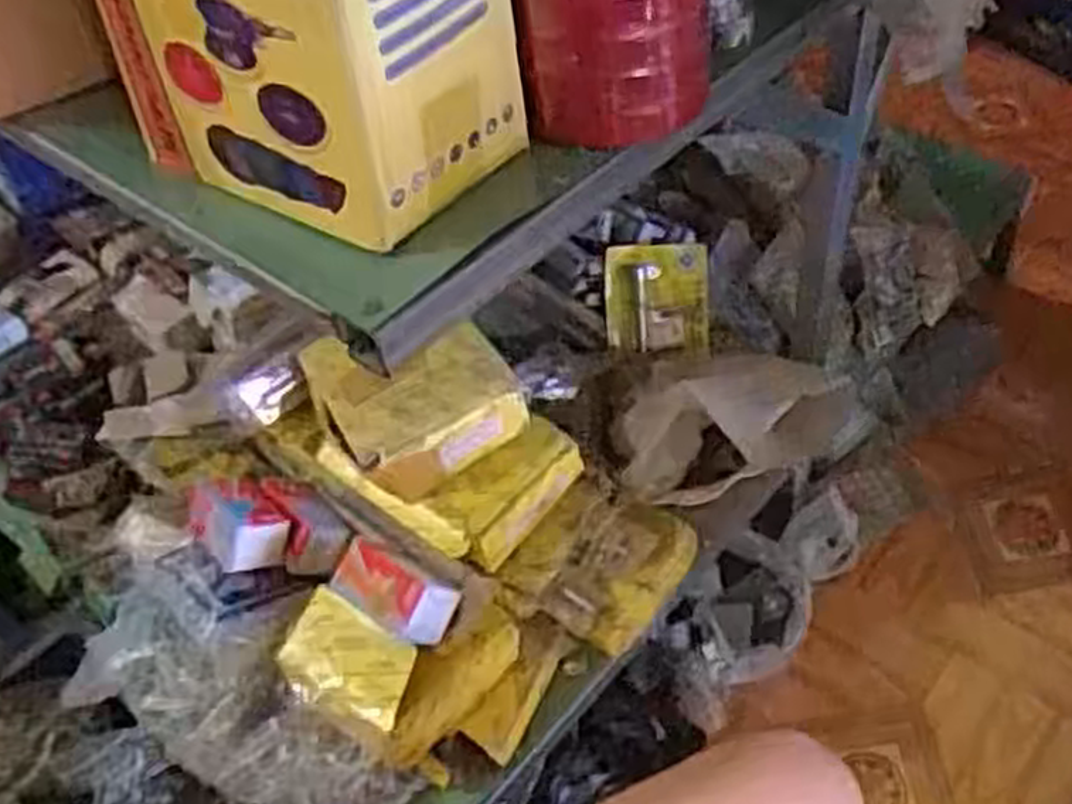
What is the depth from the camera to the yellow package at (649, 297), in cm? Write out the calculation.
Opposite edges: (656, 244), (656, 353)
Actual size parallel to the image plane ≈ 11.6 cm
Apparent size = 353 - 244 = 109 px
Focal length ≈ 1050 px
Distance = focal length * actual size / apparent size = 1050 * 11.6 / 109 = 111.7 cm
